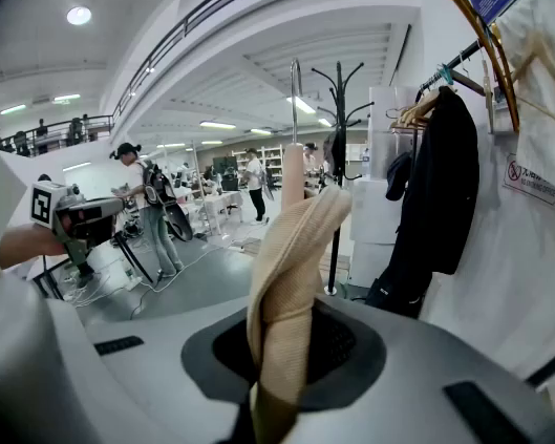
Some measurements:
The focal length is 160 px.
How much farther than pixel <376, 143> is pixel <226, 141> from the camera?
13.8 ft
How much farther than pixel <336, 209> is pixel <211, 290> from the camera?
4.8 ft
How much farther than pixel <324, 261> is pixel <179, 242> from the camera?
1.7 ft
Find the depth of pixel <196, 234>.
9.3 ft
